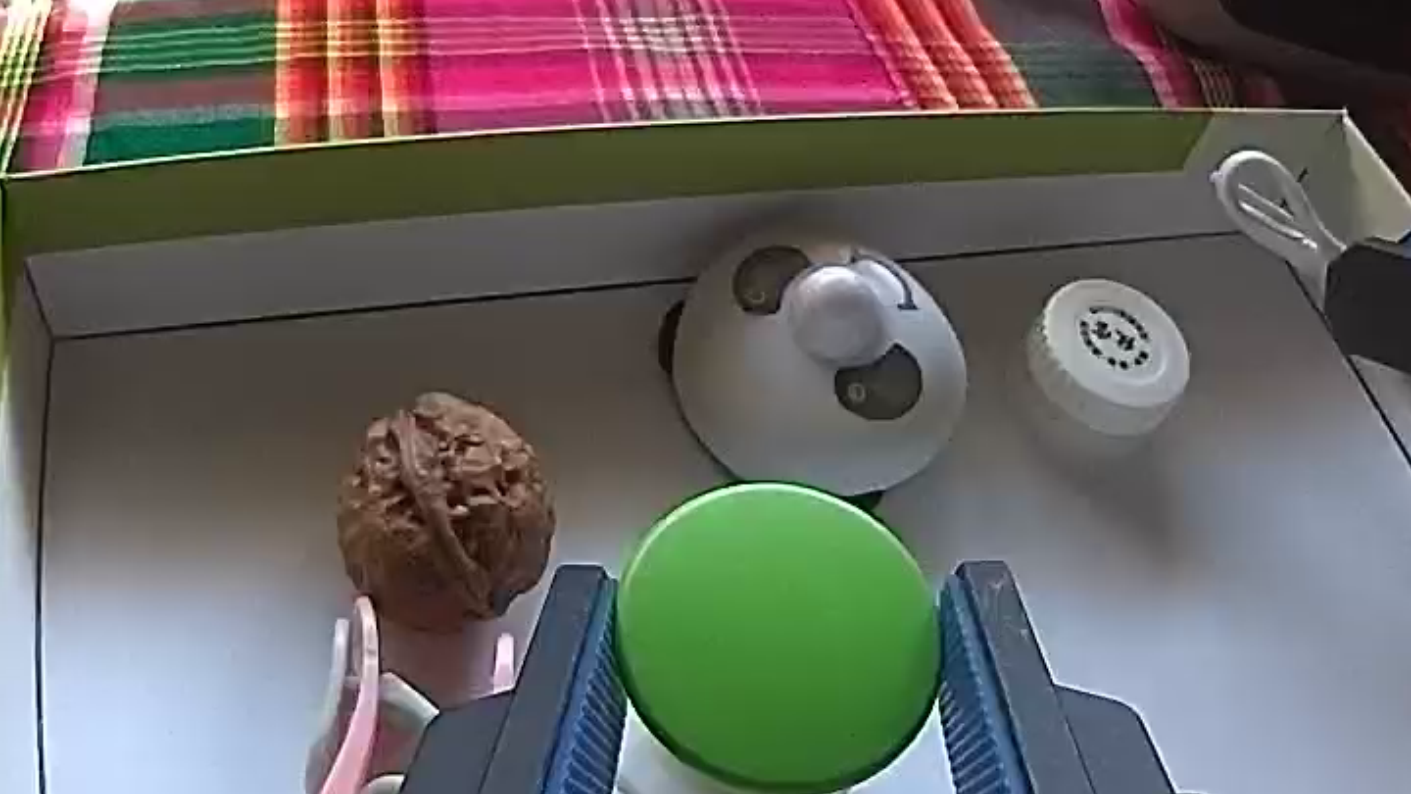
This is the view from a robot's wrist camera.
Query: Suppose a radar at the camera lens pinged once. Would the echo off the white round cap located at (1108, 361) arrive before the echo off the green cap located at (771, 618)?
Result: No
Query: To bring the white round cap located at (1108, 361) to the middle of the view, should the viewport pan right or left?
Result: Right
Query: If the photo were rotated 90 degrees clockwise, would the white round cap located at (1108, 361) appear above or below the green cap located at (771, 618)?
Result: Below
